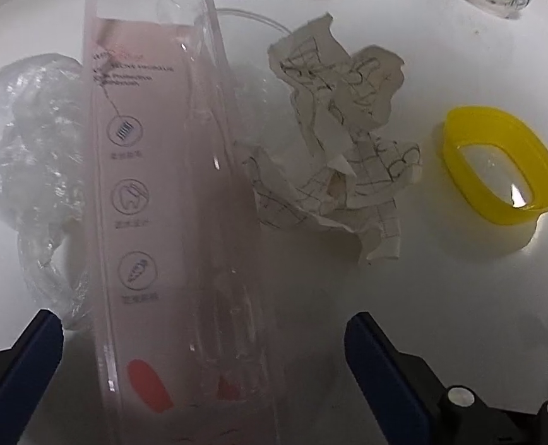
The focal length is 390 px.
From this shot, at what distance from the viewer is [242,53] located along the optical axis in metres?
0.233

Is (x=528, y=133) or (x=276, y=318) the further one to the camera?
(x=528, y=133)

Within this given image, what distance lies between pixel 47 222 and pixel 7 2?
1.244 feet

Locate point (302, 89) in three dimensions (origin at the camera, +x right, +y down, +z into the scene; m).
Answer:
(0.010, -0.043, 0.122)

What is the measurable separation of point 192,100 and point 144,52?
2.8 cm

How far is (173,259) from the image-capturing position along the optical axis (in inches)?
4.37

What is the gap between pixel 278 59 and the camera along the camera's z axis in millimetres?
126

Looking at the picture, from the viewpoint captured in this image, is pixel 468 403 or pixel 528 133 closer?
pixel 468 403

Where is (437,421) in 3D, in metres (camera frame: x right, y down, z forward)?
(0.037, 0.042, 0.070)

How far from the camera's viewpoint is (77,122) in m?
0.113

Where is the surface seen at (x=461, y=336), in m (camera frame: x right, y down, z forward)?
(0.074, 0.044, 0.133)

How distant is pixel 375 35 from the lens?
269 millimetres

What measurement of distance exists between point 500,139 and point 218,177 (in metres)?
0.176

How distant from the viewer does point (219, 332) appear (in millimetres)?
110

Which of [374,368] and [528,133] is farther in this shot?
[528,133]

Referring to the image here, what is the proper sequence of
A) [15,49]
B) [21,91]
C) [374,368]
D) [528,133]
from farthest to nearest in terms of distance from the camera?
[15,49] → [528,133] → [21,91] → [374,368]

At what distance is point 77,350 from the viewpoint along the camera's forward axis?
0.116 m

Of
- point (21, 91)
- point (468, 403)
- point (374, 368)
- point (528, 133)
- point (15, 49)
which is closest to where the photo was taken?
point (468, 403)

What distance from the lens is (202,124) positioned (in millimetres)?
123

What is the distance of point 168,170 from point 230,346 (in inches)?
2.24

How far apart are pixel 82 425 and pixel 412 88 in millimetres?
248

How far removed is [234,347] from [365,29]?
0.262m

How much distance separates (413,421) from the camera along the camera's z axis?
7.3 cm
